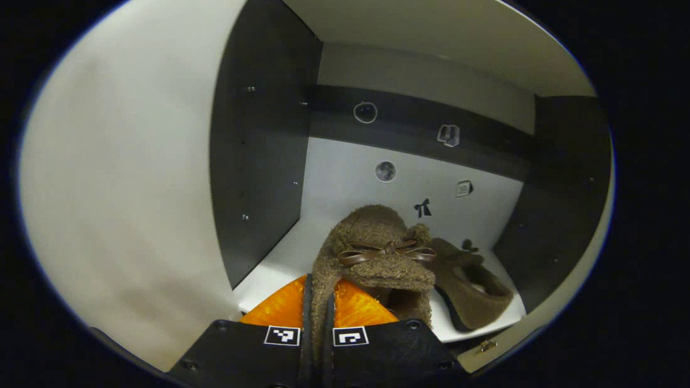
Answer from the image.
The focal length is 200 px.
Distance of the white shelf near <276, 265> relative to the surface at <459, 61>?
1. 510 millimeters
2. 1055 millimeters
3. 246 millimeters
1
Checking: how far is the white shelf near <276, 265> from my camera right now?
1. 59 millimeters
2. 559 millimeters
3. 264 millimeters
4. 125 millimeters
3
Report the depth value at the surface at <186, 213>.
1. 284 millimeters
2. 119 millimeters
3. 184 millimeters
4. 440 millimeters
2
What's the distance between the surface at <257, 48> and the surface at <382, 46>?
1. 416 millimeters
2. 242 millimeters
2
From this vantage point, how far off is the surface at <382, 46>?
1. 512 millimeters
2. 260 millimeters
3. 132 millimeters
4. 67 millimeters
2
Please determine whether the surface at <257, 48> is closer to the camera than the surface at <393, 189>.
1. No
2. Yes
2
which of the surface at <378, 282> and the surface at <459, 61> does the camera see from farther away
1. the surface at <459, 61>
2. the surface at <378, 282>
1
